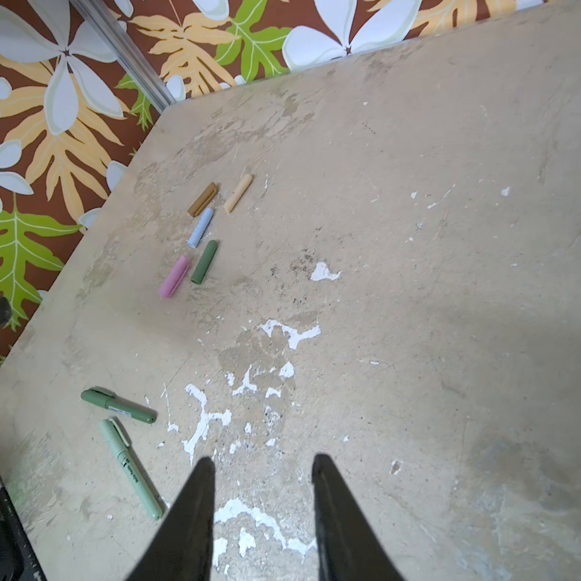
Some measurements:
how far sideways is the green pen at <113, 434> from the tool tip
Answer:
16.0cm left.
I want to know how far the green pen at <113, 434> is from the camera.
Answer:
Approximately 36.5cm.
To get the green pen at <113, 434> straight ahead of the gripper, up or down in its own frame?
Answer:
Down.
